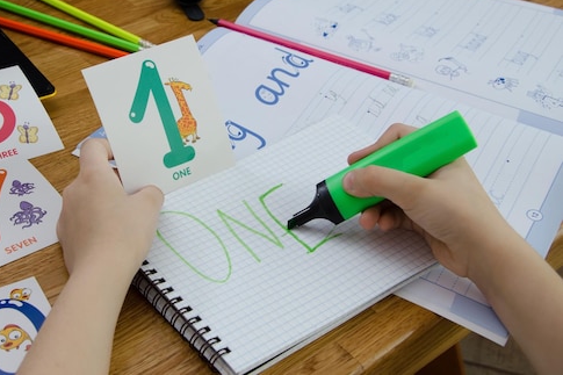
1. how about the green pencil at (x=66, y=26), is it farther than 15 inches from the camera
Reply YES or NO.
YES
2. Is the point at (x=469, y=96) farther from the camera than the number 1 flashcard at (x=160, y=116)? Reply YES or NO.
YES
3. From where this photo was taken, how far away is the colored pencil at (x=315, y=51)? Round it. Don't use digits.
thirty-four inches
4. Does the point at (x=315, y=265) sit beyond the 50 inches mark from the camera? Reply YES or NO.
NO
